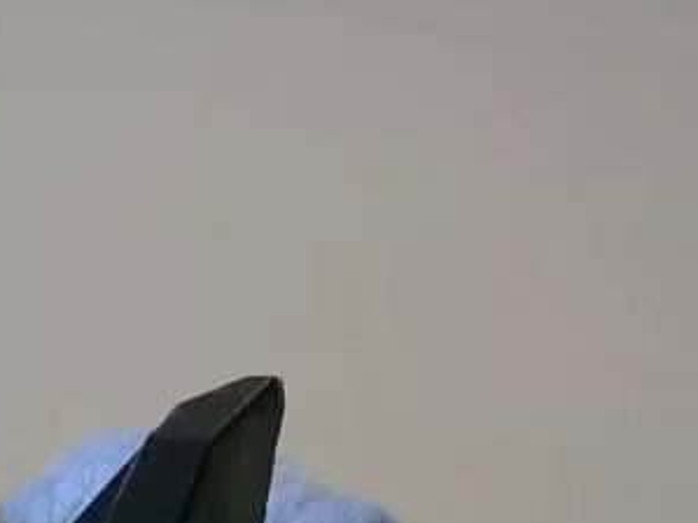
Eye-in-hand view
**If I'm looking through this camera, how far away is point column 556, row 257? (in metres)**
The camera is 0.30 m from point column 556, row 257.

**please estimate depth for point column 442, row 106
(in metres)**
Estimated at 0.38 m.

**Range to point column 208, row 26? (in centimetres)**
44 cm.

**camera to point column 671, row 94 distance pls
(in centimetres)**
About 37 cm from the camera.

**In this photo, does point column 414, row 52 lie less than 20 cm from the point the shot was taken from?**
No

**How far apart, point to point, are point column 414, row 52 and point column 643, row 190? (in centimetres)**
13 cm

